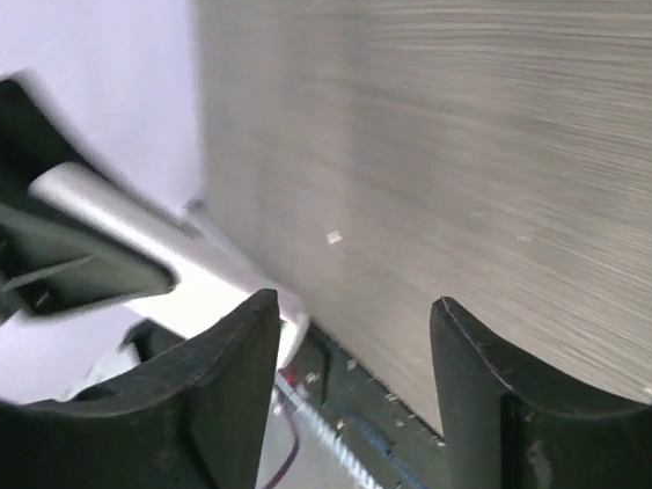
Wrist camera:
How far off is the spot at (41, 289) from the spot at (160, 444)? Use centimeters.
Just about 21.6cm.
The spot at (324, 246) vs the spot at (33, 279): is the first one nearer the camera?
No.
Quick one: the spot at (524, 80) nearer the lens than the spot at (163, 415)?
No.
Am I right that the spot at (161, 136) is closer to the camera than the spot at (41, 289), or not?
No.
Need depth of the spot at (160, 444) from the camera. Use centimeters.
Around 6.2cm.
